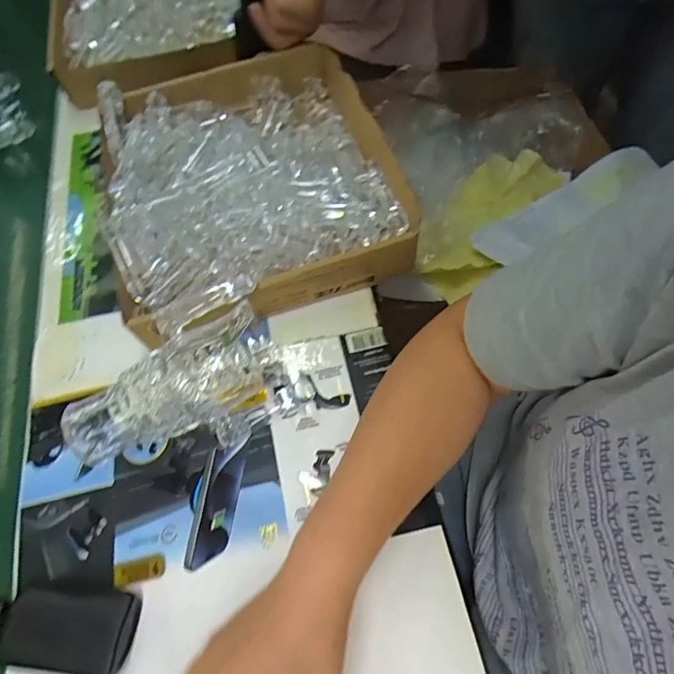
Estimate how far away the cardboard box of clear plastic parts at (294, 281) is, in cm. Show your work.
Edges: (117, 290), (418, 204)
Real size ≈ 34.1 cm
Apparent size = √((418 − 117)² + (290 − 204)²) = 313 px
Focal length ≈ 470 px
Distance from the camera = focal length × real size ÷ apparent size = 470 × 34.1 ÷ 313 = 51.2 cm
